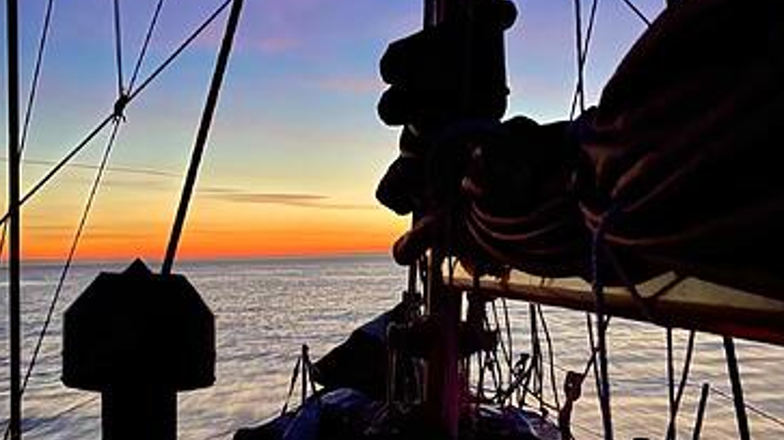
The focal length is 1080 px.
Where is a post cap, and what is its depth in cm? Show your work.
Location: (139, 333)
Endpoints: (65, 333), (214, 333)
Span in the image = 214 - 65 = 149 px
Actual span ≈ 25.5 cm
Distance from the camera = focal length × actual span / span in the image = 1080 × 25.5 / 149 = 184.8 cm
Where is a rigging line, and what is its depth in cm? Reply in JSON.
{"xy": [11, 177], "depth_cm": 284.9}
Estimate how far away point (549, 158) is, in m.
2.159
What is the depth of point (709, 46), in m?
1.524
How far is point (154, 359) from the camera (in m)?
1.853
